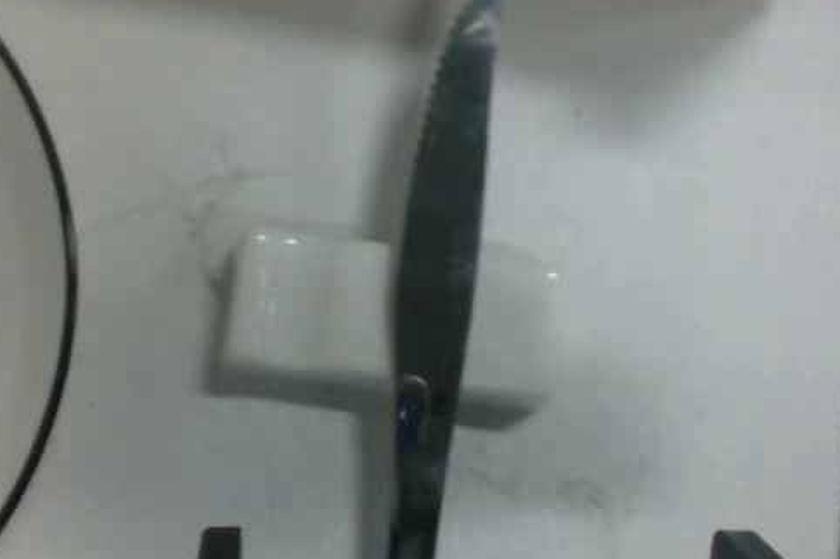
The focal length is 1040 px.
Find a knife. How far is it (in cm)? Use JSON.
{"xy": [437, 267], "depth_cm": 22.6}
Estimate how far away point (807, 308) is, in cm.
24.1
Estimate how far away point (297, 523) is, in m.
0.229
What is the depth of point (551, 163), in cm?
24.3
